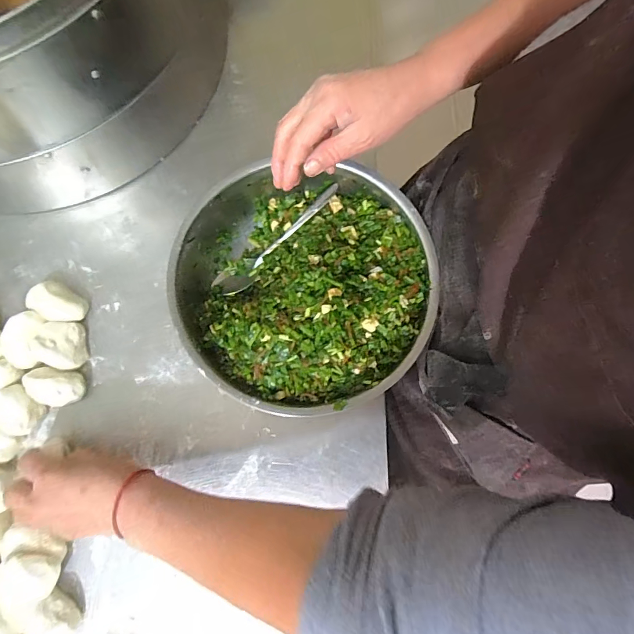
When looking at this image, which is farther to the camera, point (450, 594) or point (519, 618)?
point (450, 594)

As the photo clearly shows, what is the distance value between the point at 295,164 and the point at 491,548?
300 millimetres

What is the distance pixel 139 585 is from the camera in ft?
1.310

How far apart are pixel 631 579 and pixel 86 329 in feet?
1.581

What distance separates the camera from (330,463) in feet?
1.383

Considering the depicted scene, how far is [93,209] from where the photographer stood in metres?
0.467

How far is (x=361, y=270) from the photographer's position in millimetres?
390

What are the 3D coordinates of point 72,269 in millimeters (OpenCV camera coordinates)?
(-285, -56, 455)

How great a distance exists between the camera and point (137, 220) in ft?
1.535

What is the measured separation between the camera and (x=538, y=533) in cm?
17.5

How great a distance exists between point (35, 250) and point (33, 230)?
26mm

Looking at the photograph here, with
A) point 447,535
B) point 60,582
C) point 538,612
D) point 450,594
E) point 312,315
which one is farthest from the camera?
point 60,582

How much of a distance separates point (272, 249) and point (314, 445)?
0.713 ft

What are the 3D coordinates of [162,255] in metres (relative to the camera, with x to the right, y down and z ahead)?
(-0.184, -0.074, 0.465)

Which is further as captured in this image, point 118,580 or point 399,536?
point 118,580

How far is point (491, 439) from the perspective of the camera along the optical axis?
36.1 cm

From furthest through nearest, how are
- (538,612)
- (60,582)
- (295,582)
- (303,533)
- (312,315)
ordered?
(60,582)
(312,315)
(303,533)
(295,582)
(538,612)

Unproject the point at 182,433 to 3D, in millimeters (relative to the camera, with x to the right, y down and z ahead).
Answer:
(-146, 127, 424)

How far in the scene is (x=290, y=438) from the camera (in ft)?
1.389

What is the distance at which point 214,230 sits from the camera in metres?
0.424

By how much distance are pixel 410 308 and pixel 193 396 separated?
0.252 meters

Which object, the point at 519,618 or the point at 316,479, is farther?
the point at 316,479

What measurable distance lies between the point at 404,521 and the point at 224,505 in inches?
5.96
